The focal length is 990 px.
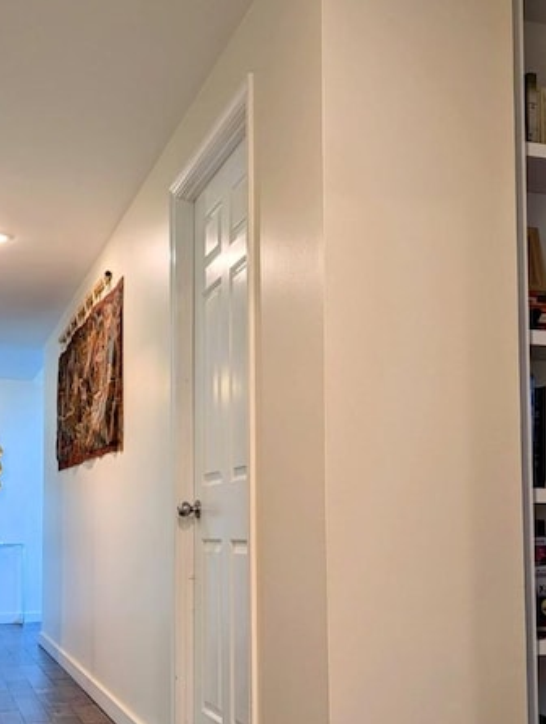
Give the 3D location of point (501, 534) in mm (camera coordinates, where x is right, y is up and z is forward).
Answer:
(518, -394, 2249)

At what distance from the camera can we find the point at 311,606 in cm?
217

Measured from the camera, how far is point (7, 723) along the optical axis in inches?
166

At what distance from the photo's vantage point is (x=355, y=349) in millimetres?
2194

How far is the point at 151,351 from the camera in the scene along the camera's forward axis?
3822 mm

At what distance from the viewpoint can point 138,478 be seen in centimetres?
397

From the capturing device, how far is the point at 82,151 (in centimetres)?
373

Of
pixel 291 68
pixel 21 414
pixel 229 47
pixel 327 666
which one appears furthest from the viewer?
pixel 21 414

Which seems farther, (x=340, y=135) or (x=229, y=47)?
(x=229, y=47)

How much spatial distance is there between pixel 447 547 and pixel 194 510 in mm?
1256

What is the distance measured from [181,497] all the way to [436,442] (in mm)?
1325

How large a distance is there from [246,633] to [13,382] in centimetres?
671

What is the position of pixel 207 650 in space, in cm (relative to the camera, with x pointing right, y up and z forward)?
(-21, -94, 313)

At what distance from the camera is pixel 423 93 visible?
2.35 m

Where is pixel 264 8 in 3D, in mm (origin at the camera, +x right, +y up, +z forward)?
(-27, 905, 2670)

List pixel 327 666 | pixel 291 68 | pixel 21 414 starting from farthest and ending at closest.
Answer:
1. pixel 21 414
2. pixel 291 68
3. pixel 327 666

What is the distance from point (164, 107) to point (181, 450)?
3.76 feet

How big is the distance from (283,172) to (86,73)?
967 millimetres

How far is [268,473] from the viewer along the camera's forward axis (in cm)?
246

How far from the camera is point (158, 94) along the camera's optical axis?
3282mm

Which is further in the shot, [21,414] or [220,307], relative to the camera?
[21,414]

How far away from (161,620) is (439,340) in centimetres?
176
